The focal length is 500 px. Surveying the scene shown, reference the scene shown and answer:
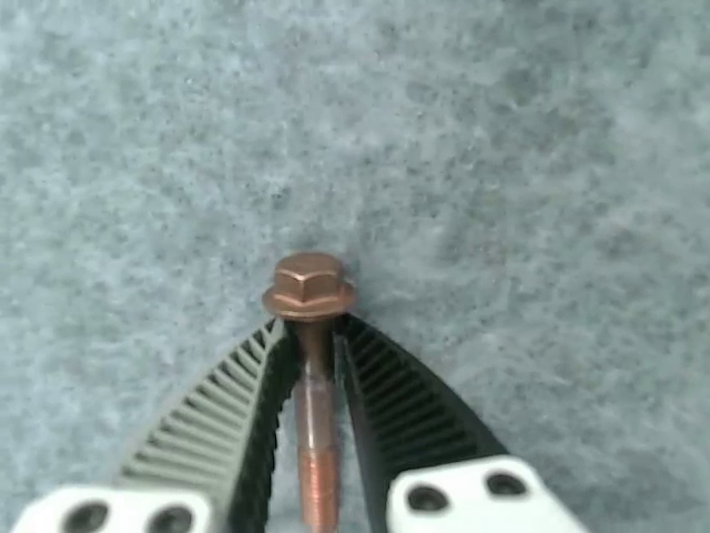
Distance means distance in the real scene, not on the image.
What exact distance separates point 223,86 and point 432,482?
3.67 inches

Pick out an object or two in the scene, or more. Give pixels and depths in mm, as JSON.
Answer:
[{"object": "copper-coloured hex-head bolt", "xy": [308, 291], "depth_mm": 107}]

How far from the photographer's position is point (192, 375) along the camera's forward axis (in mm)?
127

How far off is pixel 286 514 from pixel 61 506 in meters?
0.08

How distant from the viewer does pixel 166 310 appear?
0.12m

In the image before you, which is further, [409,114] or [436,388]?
[409,114]

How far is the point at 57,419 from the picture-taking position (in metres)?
0.13

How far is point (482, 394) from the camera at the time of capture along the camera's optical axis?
0.428 feet

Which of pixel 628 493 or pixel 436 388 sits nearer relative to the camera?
pixel 436 388

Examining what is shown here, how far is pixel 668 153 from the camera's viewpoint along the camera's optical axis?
4.77 inches

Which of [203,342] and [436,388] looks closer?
[436,388]

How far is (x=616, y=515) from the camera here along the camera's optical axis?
0.14m

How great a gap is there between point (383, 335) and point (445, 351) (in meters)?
0.03

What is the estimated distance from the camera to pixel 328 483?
0.412 feet

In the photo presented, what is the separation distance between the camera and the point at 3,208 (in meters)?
0.12

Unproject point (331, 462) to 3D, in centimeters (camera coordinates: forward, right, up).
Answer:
(12.4, -0.6, -4.8)

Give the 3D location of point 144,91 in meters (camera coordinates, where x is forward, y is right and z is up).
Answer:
(0.114, -0.048, 0.040)

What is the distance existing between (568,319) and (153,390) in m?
0.11
